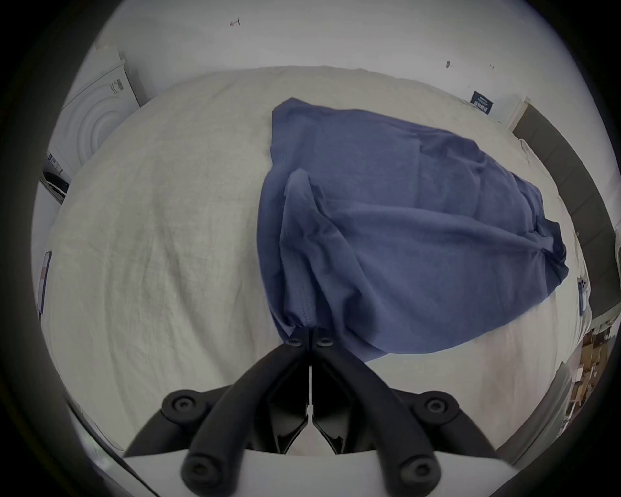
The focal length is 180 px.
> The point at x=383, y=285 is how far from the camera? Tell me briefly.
Estimated at 0.137 metres.
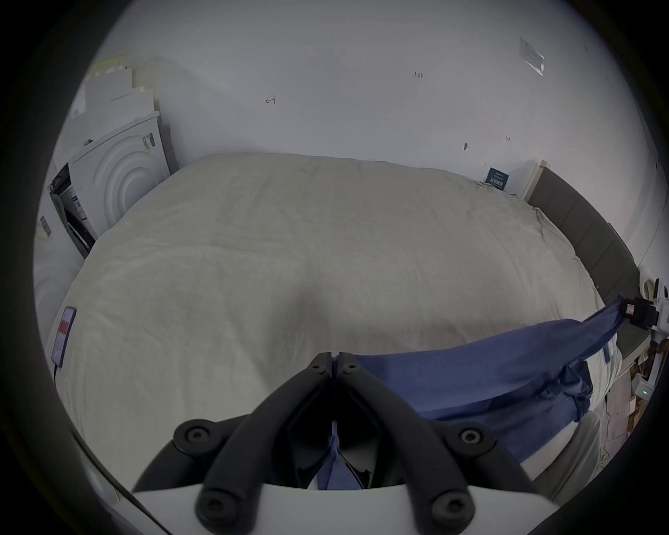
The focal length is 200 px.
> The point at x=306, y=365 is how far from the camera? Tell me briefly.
Estimated at 0.232 metres.
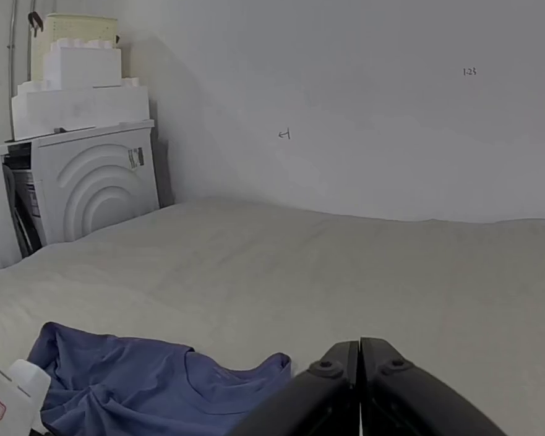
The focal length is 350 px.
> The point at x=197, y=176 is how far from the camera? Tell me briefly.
Estimated at 1.545 metres.
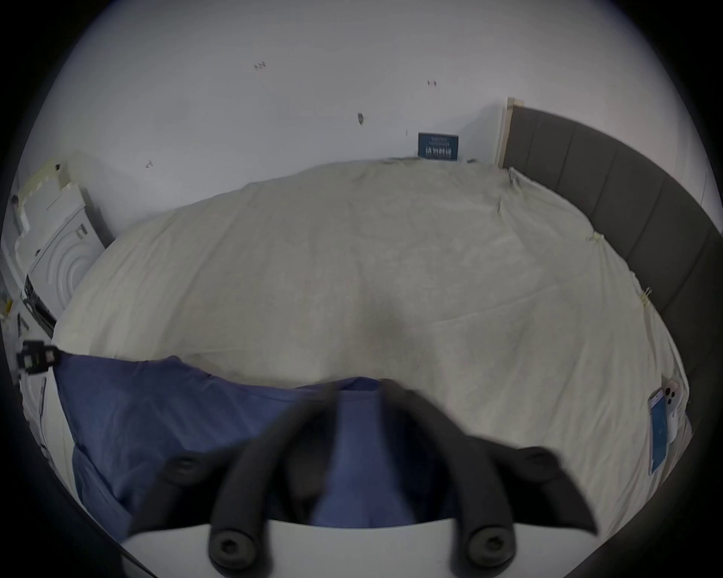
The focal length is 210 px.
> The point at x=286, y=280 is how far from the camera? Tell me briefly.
Estimated at 0.293 metres.
